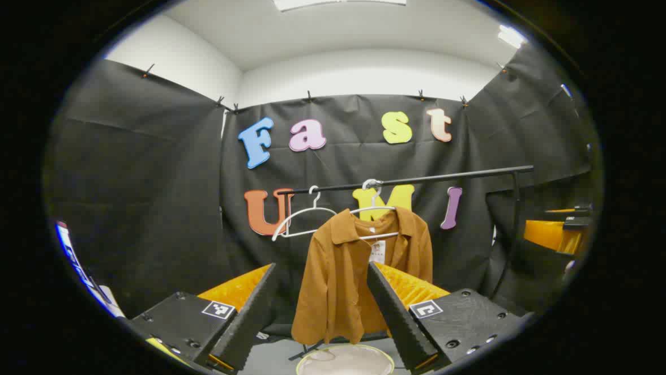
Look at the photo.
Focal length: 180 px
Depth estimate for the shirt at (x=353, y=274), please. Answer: 46.9 cm
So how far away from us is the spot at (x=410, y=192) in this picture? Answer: 93.4 cm
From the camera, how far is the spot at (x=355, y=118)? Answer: 100.8 cm
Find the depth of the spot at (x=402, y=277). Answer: 12.0 cm
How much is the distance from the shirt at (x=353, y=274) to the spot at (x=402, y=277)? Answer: 40.6 cm
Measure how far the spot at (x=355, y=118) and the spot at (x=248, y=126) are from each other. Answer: 67.0 cm
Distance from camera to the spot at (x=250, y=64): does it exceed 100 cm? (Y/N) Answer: Y
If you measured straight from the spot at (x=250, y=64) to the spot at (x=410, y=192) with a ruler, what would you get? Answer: 222.7 cm
